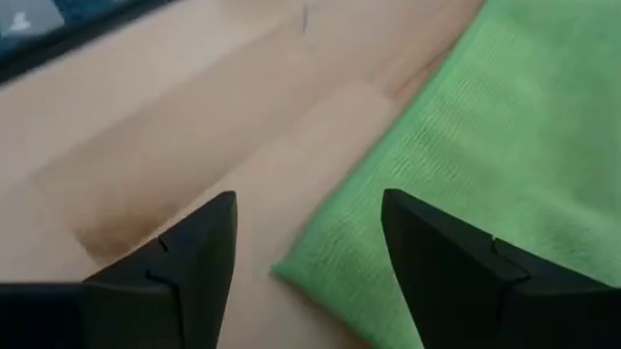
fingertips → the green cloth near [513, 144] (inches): 4.7
